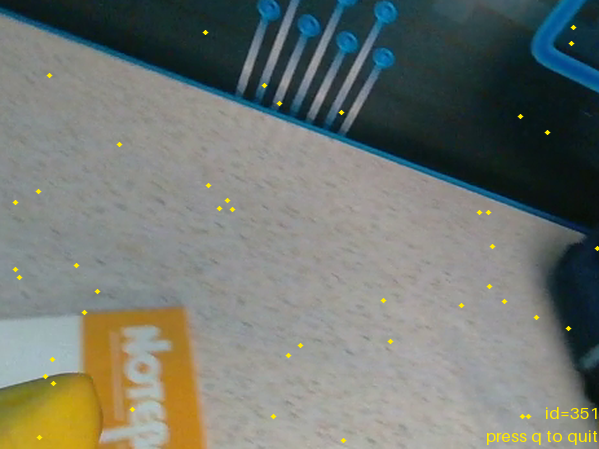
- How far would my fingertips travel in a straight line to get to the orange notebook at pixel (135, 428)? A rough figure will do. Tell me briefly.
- My estimate: 0.22 m.
